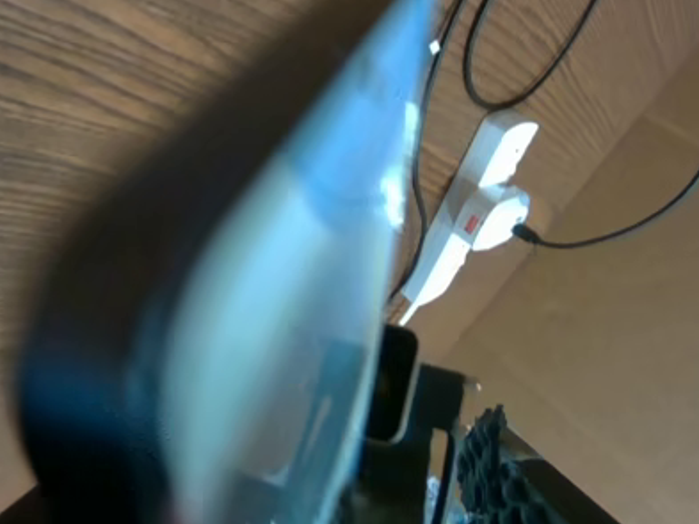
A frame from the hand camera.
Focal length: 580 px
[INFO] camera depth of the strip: 48 cm
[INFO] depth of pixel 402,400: 21 cm
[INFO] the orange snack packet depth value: no orange snack packet in this image
